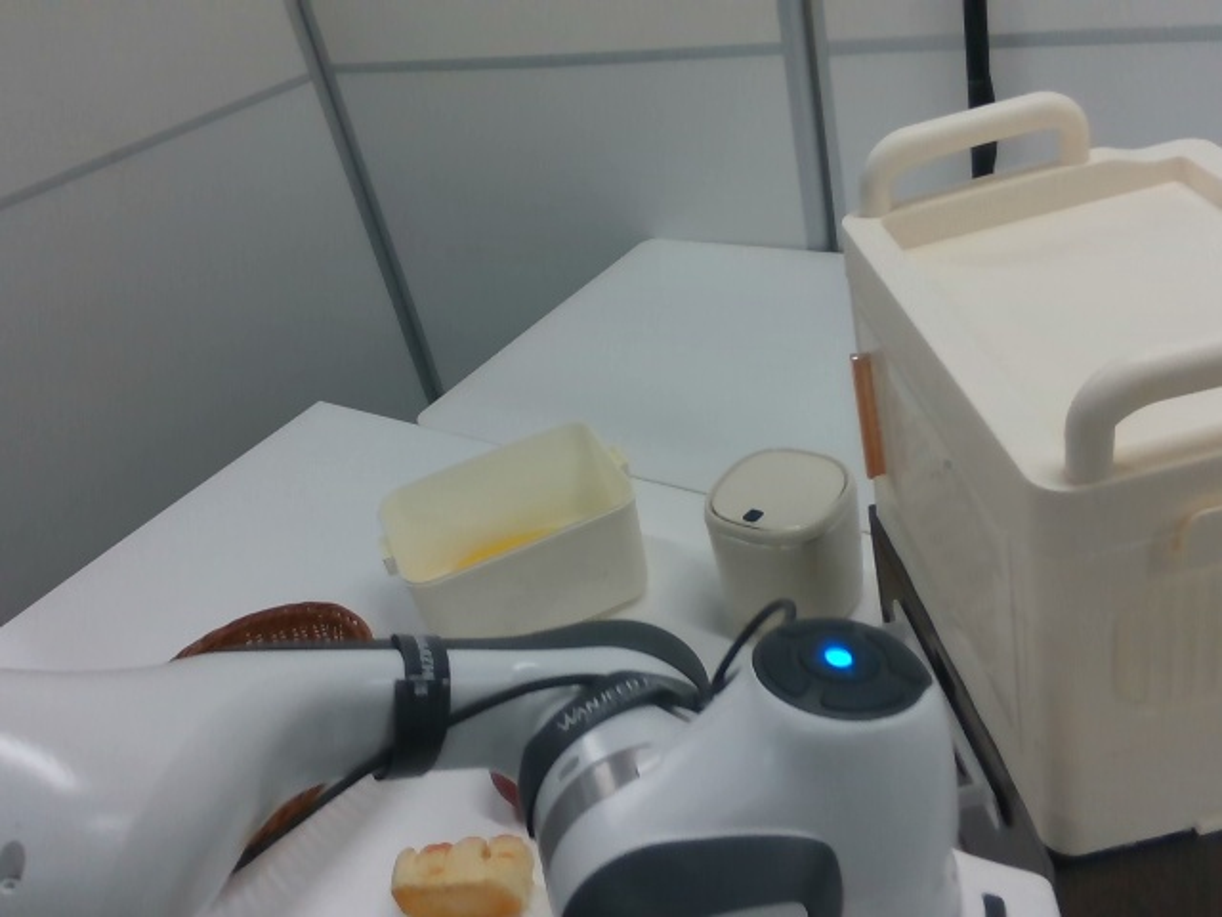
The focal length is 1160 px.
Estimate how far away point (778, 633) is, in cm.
48.2
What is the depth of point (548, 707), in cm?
52.3
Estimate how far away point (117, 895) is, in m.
0.375
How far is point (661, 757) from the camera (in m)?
0.465
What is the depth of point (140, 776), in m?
0.387
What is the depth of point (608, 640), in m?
0.545
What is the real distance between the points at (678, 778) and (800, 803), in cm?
4.8
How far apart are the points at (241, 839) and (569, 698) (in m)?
0.151
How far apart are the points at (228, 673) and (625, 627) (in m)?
0.187
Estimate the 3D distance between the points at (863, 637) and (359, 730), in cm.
21.9
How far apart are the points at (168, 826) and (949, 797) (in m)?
0.295
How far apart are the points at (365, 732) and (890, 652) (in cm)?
22.7
